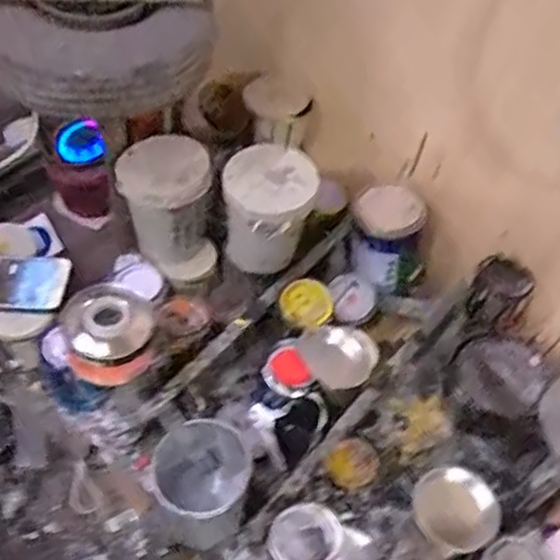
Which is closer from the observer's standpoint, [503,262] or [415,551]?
[415,551]

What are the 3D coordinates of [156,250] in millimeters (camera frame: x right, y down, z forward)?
(-163, -38, 937)

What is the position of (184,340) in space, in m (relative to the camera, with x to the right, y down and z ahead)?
(-0.122, 0.078, 0.912)

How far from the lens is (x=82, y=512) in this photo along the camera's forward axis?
4.534 feet

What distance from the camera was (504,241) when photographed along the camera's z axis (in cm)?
95.9

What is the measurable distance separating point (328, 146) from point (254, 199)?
29.4cm

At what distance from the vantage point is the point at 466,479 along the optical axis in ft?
2.48

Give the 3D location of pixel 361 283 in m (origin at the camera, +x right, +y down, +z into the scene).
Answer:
(0.112, 0.004, 0.972)

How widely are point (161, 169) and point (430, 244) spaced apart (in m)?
0.39

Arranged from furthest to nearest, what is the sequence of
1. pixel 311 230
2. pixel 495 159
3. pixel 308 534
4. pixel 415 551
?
pixel 311 230
pixel 495 159
pixel 415 551
pixel 308 534

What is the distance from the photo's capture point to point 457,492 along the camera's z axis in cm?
98.5

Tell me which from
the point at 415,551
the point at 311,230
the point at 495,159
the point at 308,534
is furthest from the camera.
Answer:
the point at 311,230

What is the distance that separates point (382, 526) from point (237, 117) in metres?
0.65

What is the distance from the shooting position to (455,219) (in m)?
0.98

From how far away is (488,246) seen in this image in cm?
97.4

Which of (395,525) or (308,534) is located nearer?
(308,534)

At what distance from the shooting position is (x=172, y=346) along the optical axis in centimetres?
91.0

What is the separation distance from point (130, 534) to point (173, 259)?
661 millimetres

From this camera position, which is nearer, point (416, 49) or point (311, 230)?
point (416, 49)

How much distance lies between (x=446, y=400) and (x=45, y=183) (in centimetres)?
68.4

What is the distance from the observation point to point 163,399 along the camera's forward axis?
0.83 meters

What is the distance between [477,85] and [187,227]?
16.18 inches

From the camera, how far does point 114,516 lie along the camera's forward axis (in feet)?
4.46
